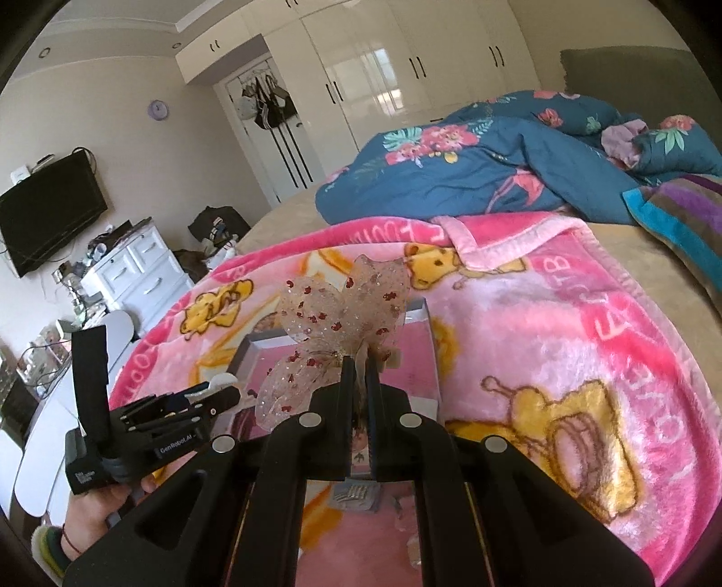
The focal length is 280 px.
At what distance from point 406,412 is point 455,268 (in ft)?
1.270

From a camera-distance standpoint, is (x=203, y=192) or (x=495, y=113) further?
(x=203, y=192)

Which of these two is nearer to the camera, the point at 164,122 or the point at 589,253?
the point at 589,253

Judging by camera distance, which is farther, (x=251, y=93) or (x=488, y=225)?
(x=251, y=93)

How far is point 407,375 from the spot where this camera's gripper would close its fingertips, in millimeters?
207

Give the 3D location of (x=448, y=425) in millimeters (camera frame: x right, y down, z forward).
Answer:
(92, 132, 252)

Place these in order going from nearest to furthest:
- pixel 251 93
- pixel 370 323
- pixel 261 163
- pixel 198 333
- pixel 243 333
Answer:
1. pixel 370 323
2. pixel 243 333
3. pixel 198 333
4. pixel 251 93
5. pixel 261 163

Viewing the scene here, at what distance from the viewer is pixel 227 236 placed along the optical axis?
2.040 m

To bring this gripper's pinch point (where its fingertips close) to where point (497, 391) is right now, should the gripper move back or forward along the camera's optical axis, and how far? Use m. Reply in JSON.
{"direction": "forward", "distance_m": 0.124}

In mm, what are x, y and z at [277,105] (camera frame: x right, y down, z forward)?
(-933, -2192, 2534)

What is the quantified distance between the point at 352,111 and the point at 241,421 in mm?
2599

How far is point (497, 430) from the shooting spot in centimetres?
22.3

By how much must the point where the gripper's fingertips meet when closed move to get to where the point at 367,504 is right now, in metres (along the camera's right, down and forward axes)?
(0.006, 0.145, 0.064)

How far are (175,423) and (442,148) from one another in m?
0.602

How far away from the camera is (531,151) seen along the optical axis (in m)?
0.416

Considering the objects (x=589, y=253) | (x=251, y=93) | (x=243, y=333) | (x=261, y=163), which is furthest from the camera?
(x=261, y=163)

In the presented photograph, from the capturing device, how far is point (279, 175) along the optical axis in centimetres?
313.2

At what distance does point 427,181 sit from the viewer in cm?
51.0

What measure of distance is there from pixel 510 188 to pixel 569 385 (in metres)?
0.443

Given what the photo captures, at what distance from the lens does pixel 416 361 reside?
332 mm

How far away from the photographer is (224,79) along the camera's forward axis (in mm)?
2264

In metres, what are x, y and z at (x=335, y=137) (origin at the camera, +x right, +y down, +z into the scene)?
(-0.225, -1.497, 2.295)

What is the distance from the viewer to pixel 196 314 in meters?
0.620

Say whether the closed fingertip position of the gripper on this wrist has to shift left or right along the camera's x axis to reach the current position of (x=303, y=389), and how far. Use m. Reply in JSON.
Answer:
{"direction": "left", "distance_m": 0.031}

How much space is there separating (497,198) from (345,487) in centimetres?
59.0

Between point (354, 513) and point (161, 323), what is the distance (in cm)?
66.0

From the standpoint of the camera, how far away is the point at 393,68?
1830 mm
